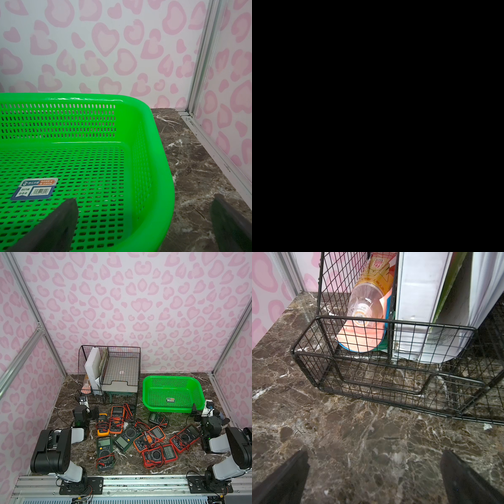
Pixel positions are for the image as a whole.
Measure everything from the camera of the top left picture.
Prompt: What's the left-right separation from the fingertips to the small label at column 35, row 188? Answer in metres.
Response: left: 0.170 metres

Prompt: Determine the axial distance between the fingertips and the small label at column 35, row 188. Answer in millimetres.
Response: 92 millimetres

